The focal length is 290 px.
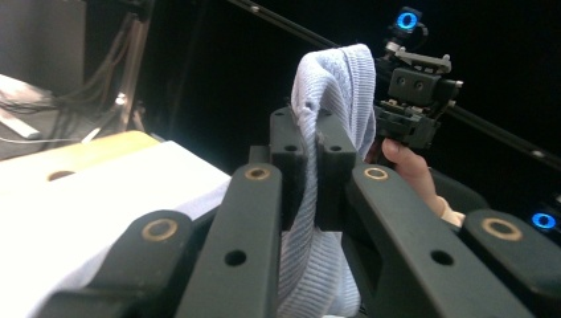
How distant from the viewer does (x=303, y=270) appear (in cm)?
9.6

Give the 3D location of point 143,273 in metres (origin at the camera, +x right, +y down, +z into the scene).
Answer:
(-0.024, 0.020, 0.050)

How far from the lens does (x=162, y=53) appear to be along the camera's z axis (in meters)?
1.514

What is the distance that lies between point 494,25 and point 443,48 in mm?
165

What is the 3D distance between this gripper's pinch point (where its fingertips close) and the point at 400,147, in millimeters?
192

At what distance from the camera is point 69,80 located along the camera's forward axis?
164.9cm

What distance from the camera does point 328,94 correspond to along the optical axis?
0.391 feet

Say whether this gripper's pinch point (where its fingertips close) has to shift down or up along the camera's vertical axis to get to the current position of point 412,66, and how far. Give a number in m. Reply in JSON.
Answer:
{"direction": "up", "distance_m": 0.096}

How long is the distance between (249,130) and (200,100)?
323 mm

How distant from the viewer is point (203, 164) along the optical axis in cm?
67.3

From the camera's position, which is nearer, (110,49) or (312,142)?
(312,142)

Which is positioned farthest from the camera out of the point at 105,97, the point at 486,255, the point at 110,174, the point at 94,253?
the point at 105,97

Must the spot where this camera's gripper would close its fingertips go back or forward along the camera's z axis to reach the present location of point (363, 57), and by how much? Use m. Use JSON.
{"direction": "forward", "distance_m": 0.023}

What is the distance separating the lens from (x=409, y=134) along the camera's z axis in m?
0.251

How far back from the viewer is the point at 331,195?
0.298 feet

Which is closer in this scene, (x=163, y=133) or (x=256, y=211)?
(x=256, y=211)

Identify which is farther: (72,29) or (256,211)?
(72,29)

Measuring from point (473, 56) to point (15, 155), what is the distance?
201.2 centimetres

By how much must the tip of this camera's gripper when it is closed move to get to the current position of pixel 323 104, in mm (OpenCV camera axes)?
(13, -18, 12)

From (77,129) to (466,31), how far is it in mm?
2022

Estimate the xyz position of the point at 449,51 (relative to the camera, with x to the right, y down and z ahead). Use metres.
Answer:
(0.636, -0.407, 1.073)

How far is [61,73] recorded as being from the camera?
1650mm

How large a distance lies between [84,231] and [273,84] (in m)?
1.096

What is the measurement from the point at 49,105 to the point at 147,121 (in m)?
0.709

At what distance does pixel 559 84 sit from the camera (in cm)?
100.1

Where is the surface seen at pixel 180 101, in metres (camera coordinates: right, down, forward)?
(-0.548, -0.317, 1.575)

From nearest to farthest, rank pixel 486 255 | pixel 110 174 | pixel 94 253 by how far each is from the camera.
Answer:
pixel 486 255 < pixel 94 253 < pixel 110 174
